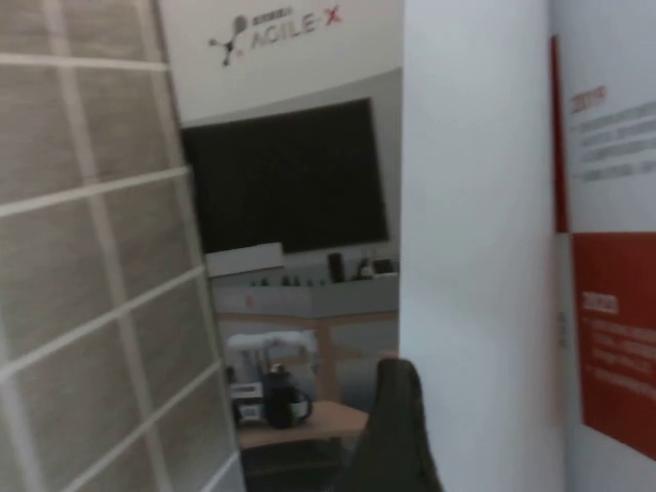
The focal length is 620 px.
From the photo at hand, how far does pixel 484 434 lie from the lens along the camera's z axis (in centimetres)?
13.2

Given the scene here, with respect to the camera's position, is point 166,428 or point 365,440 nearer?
point 365,440

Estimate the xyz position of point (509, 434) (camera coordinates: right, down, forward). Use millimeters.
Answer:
(40, 39, 134)

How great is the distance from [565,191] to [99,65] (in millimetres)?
182

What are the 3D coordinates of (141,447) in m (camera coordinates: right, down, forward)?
(-0.067, 0.070, 0.228)

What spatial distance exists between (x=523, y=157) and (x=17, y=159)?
154 millimetres

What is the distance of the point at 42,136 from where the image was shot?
0.207m

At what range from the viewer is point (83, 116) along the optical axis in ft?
0.743

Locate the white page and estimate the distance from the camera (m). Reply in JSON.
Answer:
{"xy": [477, 256], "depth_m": 0.129}

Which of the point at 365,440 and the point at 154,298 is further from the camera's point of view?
the point at 154,298

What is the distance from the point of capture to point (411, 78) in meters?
0.129

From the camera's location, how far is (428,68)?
0.129 metres

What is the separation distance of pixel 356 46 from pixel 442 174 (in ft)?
1.106

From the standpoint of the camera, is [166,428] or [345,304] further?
[345,304]

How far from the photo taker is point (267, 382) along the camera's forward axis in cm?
30.3

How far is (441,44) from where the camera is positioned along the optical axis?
0.421ft

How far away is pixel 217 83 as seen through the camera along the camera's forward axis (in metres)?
0.308

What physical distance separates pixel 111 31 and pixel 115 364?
0.131m
